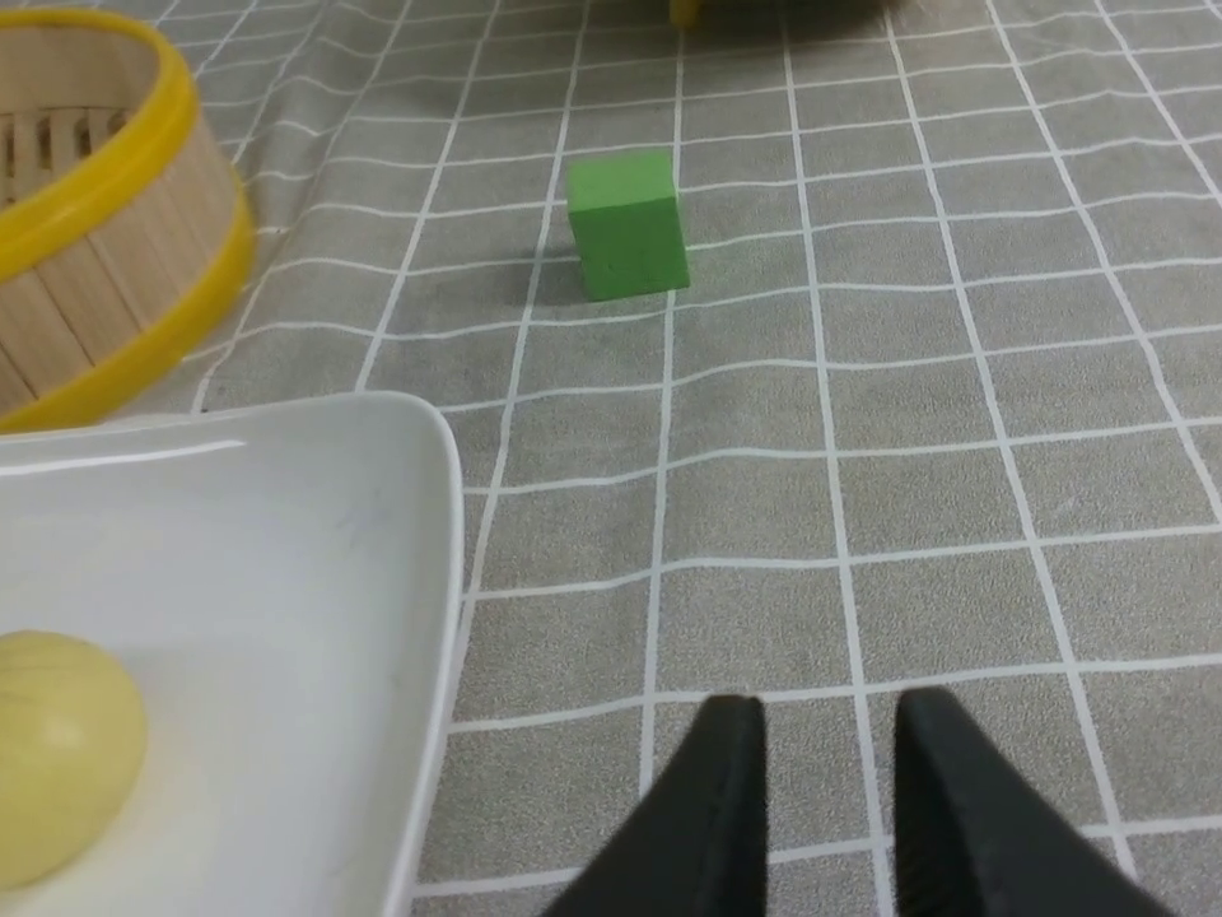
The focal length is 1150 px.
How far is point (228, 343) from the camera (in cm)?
38.8
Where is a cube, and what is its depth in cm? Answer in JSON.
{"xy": [620, 186], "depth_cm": 38.5}
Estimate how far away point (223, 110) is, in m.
0.54
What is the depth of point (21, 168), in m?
0.45
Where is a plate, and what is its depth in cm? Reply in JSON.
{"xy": [229, 543], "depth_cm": 30.6}
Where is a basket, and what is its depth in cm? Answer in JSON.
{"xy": [94, 214], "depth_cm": 35.0}
